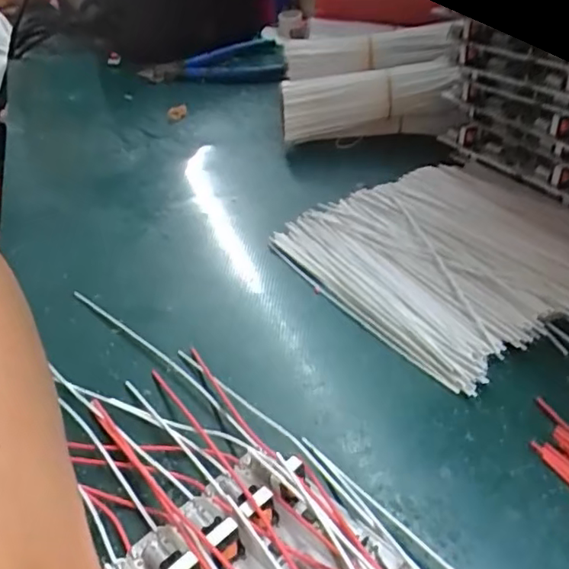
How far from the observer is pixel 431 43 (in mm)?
374

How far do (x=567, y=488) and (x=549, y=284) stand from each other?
98 millimetres

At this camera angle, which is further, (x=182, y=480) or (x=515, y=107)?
(x=515, y=107)

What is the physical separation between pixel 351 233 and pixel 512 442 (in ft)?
0.471

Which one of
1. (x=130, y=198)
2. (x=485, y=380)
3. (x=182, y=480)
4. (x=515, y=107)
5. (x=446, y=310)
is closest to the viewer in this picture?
(x=182, y=480)

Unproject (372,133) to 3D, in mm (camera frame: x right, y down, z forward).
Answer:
(60, -104, 393)

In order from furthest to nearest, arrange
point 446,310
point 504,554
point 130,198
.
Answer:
1. point 130,198
2. point 446,310
3. point 504,554

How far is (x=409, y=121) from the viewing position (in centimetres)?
38.5

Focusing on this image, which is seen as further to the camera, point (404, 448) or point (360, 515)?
point (404, 448)

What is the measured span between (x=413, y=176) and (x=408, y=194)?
1.6cm

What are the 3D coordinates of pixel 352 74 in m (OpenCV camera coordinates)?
(0.045, -0.139, 0.380)

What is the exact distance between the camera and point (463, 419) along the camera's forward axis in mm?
215

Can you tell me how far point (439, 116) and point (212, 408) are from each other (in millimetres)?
252

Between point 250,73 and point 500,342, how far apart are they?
35.1cm

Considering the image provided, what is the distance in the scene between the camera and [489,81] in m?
0.322

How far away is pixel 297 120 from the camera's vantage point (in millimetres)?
386

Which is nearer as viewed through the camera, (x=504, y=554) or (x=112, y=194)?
(x=504, y=554)

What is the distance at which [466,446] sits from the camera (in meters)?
0.205

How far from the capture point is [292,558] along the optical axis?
0.168 meters

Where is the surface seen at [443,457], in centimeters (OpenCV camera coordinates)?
(5.6, 6.1, 20.4)

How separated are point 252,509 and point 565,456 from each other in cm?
10.8

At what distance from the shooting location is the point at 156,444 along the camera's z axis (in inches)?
8.36

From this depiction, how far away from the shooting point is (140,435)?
0.217 metres
